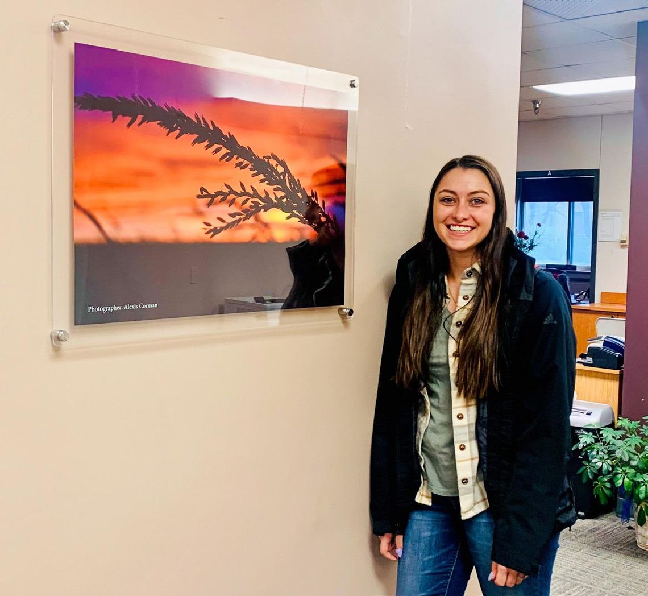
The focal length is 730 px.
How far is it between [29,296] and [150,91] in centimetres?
41

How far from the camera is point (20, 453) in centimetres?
117

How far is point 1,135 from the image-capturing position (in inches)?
44.2

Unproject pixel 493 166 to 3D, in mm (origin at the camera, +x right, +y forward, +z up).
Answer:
(389, 1688, 301)

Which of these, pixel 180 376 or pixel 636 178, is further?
pixel 636 178

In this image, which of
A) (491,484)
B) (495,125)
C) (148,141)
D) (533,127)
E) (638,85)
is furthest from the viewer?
(533,127)

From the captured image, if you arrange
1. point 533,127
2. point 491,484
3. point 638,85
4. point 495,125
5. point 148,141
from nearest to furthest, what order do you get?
point 148,141
point 491,484
point 495,125
point 638,85
point 533,127

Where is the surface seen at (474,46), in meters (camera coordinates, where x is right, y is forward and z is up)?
(0.41, 1.99, 0.68)

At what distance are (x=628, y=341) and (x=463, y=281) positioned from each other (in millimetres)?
2636

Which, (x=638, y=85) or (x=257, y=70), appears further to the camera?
(x=638, y=85)

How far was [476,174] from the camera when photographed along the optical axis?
1.67 meters

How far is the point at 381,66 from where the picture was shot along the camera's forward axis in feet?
5.72

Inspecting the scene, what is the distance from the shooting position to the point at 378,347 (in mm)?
1822

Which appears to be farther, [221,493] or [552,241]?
[552,241]

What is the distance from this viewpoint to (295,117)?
5.06 ft

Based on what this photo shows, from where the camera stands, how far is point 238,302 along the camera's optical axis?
148 centimetres

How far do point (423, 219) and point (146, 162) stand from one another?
0.84 meters

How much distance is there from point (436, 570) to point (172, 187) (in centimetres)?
107

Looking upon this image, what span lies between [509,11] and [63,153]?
144cm

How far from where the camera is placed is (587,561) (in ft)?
11.0

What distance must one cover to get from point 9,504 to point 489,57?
164cm

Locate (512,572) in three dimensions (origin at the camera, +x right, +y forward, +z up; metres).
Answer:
(0.40, 1.57, -0.59)

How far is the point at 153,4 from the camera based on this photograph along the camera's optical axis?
1302 mm
